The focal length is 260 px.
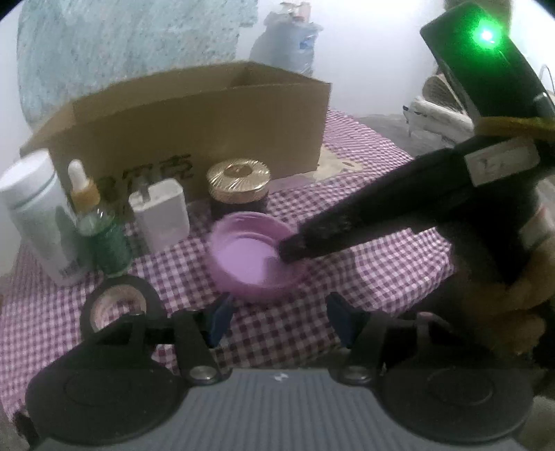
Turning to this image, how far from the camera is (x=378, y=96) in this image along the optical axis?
1.991m

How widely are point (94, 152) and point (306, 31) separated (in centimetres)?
146.0

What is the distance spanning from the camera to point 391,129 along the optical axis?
1.953 meters

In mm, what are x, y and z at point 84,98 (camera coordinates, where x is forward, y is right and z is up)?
(258, -294, 207)

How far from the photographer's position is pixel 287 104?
0.233 metres

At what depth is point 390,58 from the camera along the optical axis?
5.710ft

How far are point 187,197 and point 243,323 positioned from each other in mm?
140

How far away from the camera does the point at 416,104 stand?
60.7 centimetres

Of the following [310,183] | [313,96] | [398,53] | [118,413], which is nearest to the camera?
[118,413]

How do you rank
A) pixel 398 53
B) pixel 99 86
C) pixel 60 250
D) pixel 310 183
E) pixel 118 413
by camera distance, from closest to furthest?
pixel 118 413 → pixel 60 250 → pixel 310 183 → pixel 99 86 → pixel 398 53

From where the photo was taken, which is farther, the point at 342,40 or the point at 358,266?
the point at 342,40

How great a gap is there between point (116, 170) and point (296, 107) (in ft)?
0.604

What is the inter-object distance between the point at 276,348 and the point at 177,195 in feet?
0.430

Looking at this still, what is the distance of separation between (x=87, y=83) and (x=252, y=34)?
3.199 ft

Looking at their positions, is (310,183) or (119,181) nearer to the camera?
(119,181)

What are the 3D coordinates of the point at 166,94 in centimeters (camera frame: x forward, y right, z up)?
(33.4, -18.2, 22.5)

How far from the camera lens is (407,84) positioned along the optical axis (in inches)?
81.21

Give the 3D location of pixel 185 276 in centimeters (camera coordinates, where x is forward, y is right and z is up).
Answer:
(19.3, -7.6, -3.2)

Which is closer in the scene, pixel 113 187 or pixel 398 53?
pixel 113 187

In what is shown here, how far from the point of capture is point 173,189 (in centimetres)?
18.3

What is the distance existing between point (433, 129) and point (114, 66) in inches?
56.49

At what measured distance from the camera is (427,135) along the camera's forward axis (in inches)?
25.32

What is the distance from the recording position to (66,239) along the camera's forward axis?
13.7 centimetres
